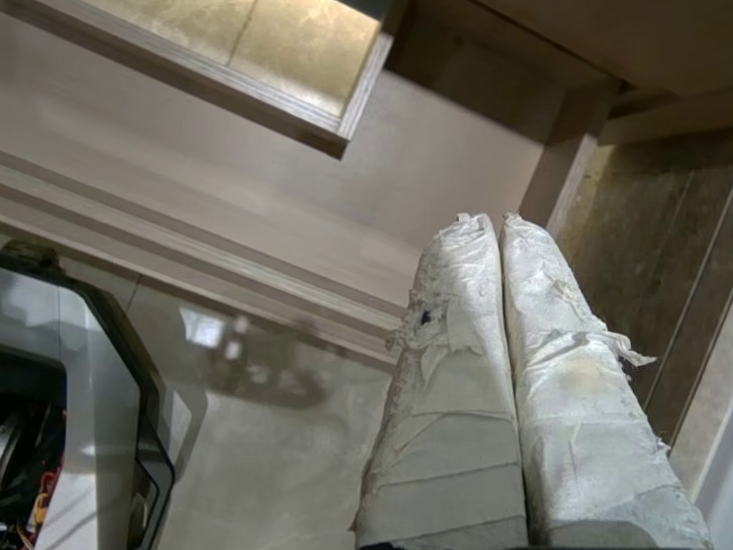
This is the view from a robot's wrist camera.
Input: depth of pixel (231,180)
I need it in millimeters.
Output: About 788 millimeters.
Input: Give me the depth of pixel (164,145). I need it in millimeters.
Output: About 773 millimeters.
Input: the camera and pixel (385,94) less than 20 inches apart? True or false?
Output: False.
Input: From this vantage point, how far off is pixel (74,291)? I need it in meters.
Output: About 0.819 meters.
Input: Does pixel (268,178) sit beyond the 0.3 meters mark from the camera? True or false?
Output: True.
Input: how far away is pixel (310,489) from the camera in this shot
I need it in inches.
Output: About 45.1 inches.
